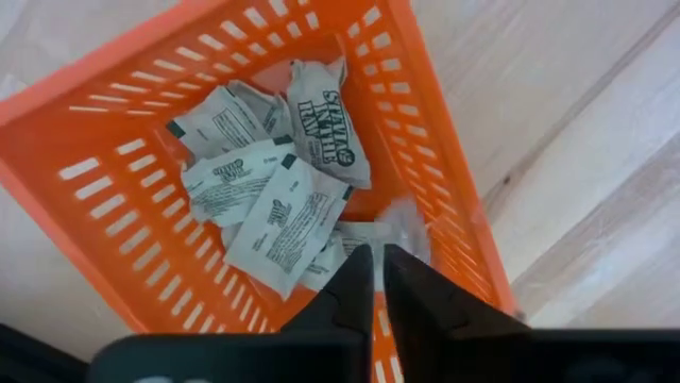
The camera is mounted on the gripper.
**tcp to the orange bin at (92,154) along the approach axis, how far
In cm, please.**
1.3 centimeters from the fingertips.

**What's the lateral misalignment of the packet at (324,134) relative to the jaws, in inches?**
My estimate is 0.7 inches to the left.

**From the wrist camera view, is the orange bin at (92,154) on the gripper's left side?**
yep

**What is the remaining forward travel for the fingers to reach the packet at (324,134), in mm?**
Close to 39 millimeters.

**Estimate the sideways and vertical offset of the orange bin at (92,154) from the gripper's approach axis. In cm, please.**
Shift 9.2 centimeters to the left and 3.0 centimeters up.

